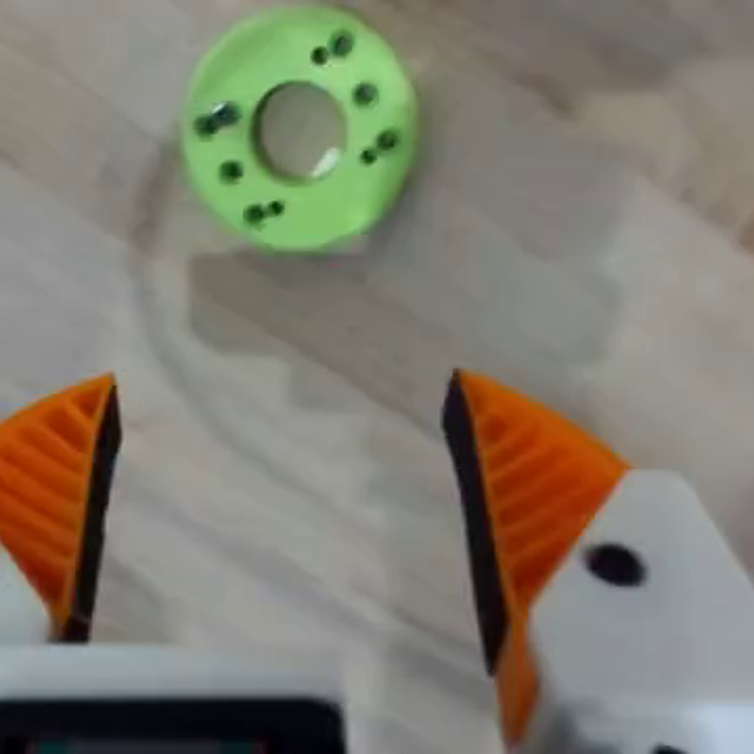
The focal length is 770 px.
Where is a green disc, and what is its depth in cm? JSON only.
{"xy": [298, 45], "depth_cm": 27.8}
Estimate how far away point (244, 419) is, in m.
0.358
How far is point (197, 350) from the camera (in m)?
0.347
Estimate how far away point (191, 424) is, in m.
0.361
